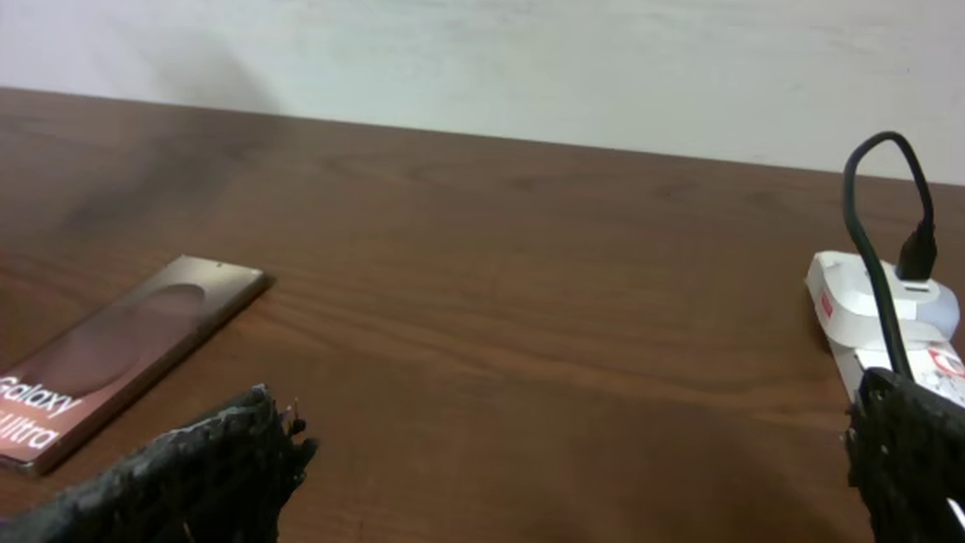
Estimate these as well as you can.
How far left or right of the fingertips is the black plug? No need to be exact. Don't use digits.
Twenty-one centimetres to the right

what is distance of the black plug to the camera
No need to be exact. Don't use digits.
Thirty-three centimetres

